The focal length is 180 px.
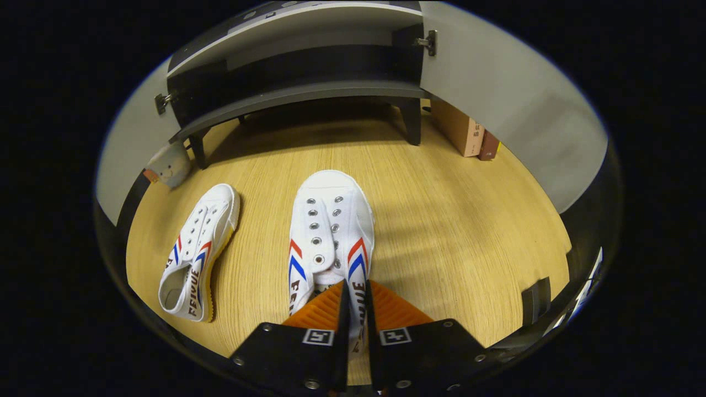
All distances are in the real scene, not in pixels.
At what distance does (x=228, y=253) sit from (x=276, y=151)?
0.24 metres

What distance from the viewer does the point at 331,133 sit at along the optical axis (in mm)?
353

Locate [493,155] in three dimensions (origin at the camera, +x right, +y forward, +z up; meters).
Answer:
(0.301, 0.278, 0.115)

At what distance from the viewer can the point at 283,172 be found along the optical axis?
27.6 centimetres

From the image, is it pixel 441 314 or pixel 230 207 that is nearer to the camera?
pixel 441 314

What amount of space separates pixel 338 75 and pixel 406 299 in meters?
0.44

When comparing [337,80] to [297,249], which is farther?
[337,80]

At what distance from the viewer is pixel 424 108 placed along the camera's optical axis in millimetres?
456

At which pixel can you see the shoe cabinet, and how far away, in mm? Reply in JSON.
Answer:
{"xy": [298, 93], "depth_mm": 206}

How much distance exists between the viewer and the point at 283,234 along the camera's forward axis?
20.3 centimetres

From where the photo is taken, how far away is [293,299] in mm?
117

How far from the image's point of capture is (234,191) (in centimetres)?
21.7

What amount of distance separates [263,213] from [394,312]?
0.696ft

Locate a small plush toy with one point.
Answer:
[167,165]

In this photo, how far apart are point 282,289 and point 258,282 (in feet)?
0.10

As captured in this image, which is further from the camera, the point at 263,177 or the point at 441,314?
the point at 263,177

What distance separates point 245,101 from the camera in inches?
8.84

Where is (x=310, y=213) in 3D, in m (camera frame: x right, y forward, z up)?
(-0.044, 0.173, -0.012)

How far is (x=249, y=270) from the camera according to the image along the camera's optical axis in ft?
0.55
